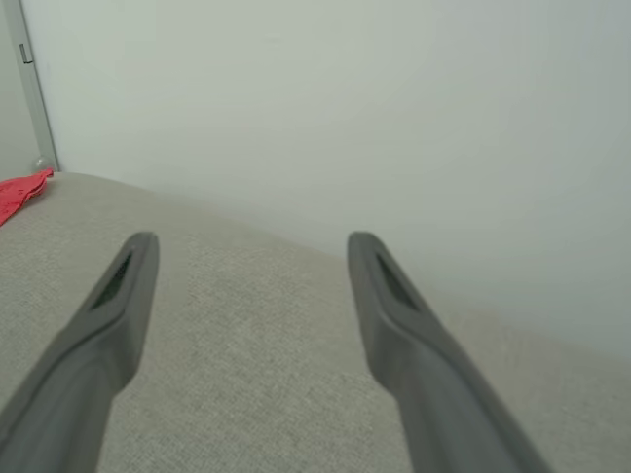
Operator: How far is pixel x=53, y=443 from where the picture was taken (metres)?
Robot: 0.061 metres
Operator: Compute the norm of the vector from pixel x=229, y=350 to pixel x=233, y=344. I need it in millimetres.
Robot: 8 millimetres
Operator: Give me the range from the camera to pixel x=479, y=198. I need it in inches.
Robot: 20.8 inches
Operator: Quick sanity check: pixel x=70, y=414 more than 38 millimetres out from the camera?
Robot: yes
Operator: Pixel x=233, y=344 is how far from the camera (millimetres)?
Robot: 324 millimetres
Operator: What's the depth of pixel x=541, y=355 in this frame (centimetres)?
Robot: 35.6 centimetres
